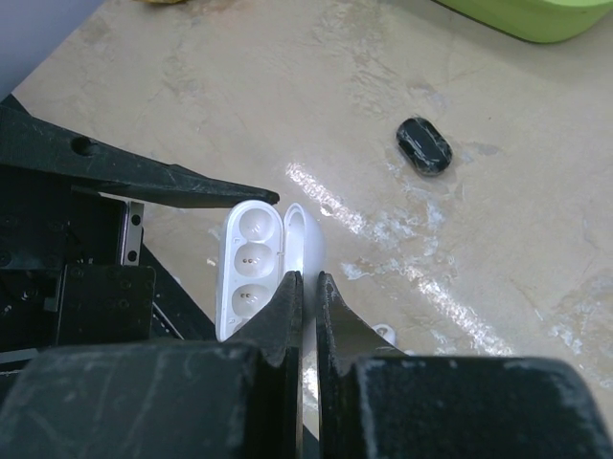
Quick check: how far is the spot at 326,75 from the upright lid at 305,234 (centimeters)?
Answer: Roughly 34.4 cm
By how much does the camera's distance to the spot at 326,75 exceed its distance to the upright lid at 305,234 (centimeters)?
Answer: Roughly 28.5 cm
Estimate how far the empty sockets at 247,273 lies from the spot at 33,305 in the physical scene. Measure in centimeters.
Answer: Roughly 9.7 cm
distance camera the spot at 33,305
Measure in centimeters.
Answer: Roughly 16.4 cm
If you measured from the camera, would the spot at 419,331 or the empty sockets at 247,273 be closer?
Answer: The empty sockets at 247,273
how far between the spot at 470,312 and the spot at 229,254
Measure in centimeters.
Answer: Roughly 27.9 cm
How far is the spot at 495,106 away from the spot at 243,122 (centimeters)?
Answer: Roughly 28.4 cm
